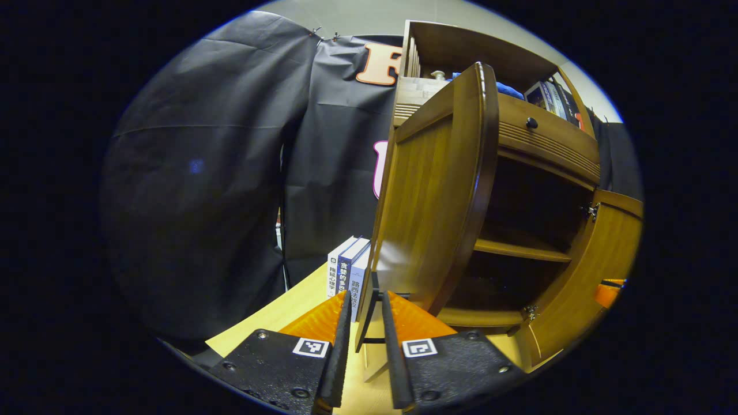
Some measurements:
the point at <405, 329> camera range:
81 millimeters.
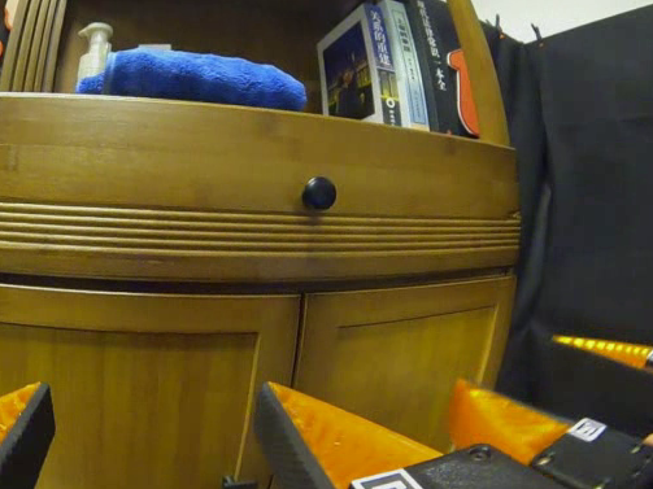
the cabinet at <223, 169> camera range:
275 millimeters.
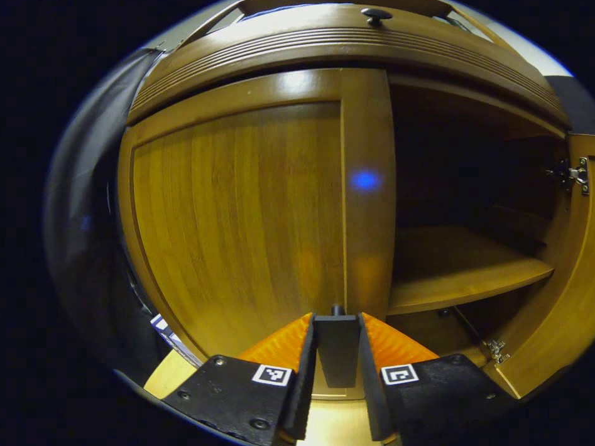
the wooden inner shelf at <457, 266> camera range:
180 millimeters.
